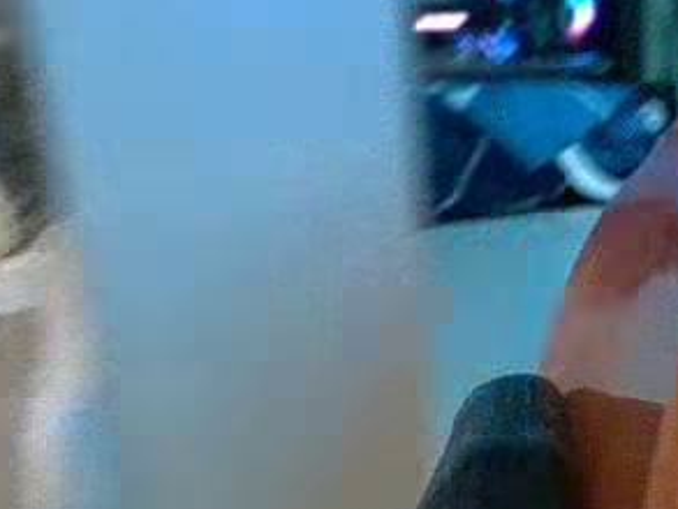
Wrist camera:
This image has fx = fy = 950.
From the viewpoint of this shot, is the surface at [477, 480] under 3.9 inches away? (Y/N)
Y
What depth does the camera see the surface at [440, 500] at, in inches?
about 2.8 inches
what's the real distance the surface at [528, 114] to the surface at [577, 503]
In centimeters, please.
about 88.0 centimeters
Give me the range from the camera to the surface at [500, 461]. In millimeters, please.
about 71 millimeters
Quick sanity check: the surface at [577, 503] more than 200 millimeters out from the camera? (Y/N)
N
